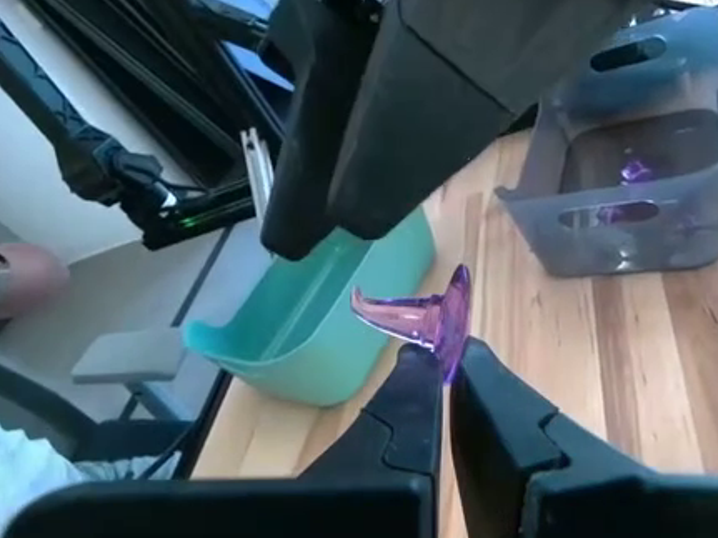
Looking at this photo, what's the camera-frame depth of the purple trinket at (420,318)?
About 11.7 centimeters from the camera.
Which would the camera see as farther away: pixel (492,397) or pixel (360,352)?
Pixel (360,352) is farther.
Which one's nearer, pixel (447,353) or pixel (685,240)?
Closer: pixel (447,353)
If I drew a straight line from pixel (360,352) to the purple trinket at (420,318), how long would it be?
Straight line: 27.8 centimeters.
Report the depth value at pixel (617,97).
It's 44.5 centimeters away.
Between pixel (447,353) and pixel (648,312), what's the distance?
Around 28.1 centimeters.
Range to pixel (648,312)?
The camera is 32.3 centimeters from pixel (648,312).
